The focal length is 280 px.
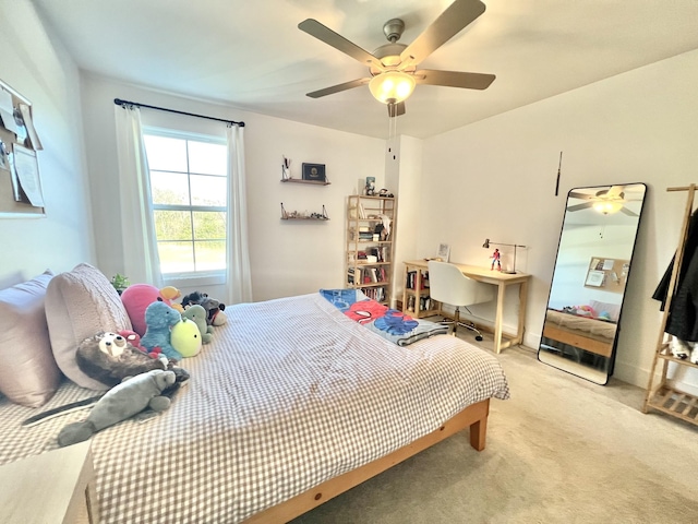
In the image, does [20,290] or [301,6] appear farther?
[301,6]

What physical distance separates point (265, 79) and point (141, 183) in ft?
4.71

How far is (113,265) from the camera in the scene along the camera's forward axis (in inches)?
101

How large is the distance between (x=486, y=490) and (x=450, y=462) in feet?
0.64

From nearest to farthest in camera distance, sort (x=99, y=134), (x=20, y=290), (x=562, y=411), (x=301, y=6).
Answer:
(x=20, y=290)
(x=301, y=6)
(x=562, y=411)
(x=99, y=134)

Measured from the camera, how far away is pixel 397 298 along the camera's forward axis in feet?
13.2

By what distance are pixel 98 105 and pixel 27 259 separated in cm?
173

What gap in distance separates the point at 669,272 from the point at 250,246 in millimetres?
3531

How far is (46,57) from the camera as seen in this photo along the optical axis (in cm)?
169

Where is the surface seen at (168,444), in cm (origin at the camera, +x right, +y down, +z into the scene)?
(-53, 53, 82)

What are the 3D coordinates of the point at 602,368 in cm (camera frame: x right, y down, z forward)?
(201, 84, 222)

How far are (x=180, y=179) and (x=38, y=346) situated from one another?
87.4 inches

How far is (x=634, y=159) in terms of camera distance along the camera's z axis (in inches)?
84.7

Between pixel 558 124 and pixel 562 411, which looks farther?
pixel 558 124

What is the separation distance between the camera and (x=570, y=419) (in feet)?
5.92

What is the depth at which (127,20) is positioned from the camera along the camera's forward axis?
1.66m

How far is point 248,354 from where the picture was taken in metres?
1.40

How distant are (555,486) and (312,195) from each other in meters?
3.21

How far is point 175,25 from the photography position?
1697mm

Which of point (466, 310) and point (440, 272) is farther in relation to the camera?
point (466, 310)

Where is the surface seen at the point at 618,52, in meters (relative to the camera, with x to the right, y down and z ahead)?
(1.80, -1.40, 1.87)

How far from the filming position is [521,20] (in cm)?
156

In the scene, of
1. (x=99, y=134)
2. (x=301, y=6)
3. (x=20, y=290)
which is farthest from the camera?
(x=99, y=134)
